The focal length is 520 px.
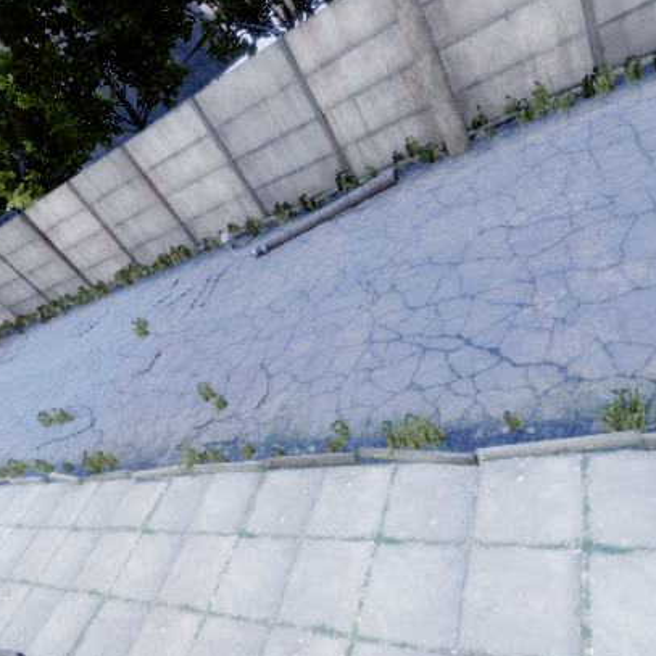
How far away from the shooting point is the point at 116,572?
274 inches

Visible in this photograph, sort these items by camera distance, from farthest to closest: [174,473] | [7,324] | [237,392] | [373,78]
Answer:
1. [7,324]
2. [373,78]
3. [237,392]
4. [174,473]

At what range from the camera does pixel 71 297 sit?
845 inches

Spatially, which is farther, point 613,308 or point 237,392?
point 237,392

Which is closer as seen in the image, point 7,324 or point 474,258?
point 474,258

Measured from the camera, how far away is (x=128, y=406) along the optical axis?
10998mm

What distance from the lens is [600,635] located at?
372 cm

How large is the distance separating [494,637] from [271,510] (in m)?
3.19

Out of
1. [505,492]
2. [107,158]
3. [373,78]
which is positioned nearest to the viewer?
[505,492]

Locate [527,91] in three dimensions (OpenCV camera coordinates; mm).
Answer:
(4261, -4989, 11863)

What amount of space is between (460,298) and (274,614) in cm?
508

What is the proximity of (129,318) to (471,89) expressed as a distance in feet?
36.4

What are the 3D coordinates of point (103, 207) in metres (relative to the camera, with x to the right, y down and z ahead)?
(-7.58, -3.97, 17.64)

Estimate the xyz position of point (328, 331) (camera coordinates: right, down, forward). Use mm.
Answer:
(-15, 106, 9143)

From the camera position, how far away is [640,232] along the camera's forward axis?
23.1ft

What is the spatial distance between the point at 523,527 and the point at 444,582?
0.89 m

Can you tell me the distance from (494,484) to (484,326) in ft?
8.46

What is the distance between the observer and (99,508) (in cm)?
849

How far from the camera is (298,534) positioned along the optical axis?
5893mm

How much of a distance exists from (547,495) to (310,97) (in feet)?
37.2

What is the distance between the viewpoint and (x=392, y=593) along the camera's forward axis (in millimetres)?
4753

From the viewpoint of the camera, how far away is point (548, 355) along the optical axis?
20.2 ft

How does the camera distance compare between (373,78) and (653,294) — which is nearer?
(653,294)
